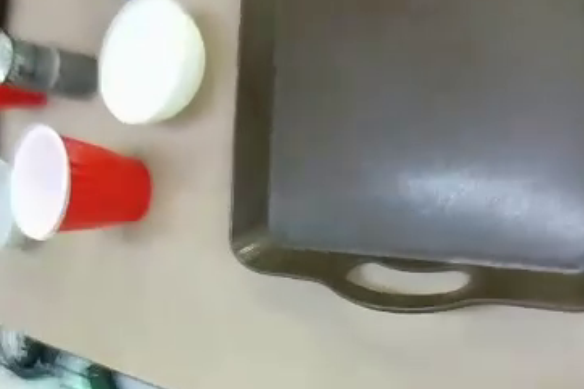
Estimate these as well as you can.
- If the centre marker had to be moved to sit on the red cup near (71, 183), should the marker go left or right?
= left
- Should the operator aim the camera further left or right to push the white bowl near (154, 49) out of the frame sooner?
= right
